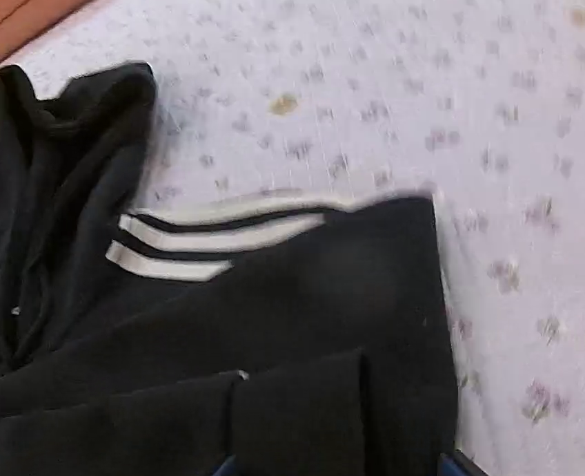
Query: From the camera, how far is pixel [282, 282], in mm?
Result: 206 millimeters
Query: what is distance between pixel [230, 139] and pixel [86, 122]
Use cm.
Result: 13.5 centimeters
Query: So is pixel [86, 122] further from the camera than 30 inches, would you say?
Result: Nope
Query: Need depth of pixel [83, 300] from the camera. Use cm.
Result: 29.6 centimeters
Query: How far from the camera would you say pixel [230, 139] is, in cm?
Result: 34.7 centimeters
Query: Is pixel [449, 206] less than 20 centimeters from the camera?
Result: Nope
